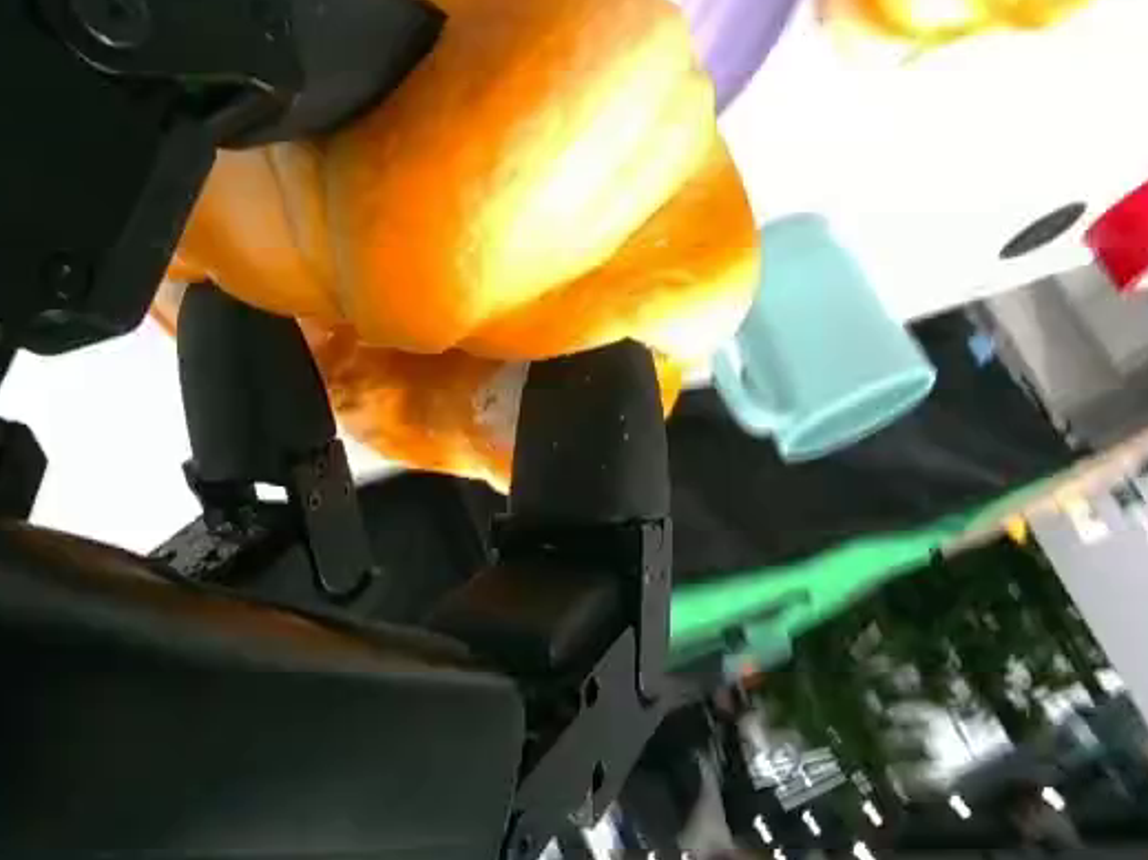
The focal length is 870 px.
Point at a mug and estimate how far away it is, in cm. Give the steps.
Pixel: (821, 370)
Edge pixels: (724, 401), (872, 293)
Size in pixels = √((872 - 724)² + (401 - 293)²) = 183 px
Real size ≈ 8.6 cm
Distance = focal length · real size / size in pixels = 870 · 8.6 / 183 = 40.9 cm
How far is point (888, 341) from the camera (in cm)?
39.8
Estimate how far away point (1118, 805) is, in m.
3.765
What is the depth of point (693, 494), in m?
0.814
